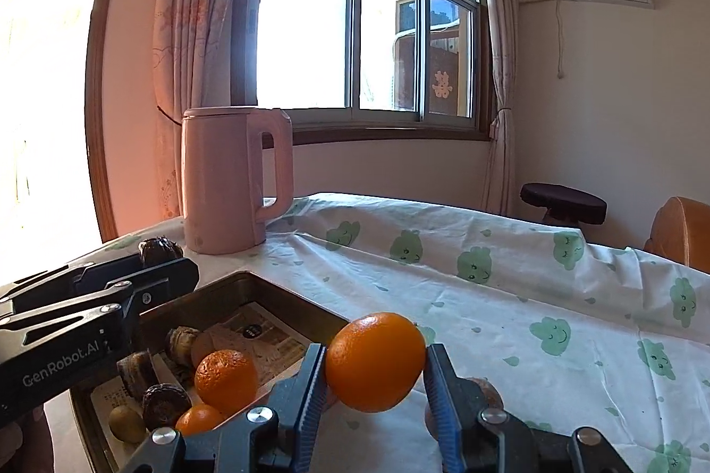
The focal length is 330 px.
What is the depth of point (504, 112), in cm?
197.1
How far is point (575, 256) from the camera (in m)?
0.34
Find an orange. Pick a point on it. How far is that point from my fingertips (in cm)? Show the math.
Where the fingertips would meet: at (375, 358), depth: about 12.9 cm
Orange: at (376, 356), depth: about 10.6 cm
Ahead = object depth - fingertip depth = 10.6 - 12.9 = -2.3 cm
Right of the fingertips: about 0.0 cm
Down from the fingertips: about -0.7 cm
Distance = sqrt(ahead^2 + right^2 + down^2) = sqrt((-2.3)^2 + 0.0^2 + (-0.7)^2) = 2.4 cm
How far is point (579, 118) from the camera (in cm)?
183.3
